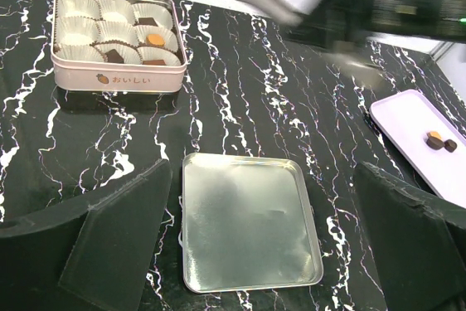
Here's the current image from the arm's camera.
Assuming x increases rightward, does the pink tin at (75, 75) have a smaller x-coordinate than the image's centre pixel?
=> yes
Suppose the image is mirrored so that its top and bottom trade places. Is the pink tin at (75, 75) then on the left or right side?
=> left
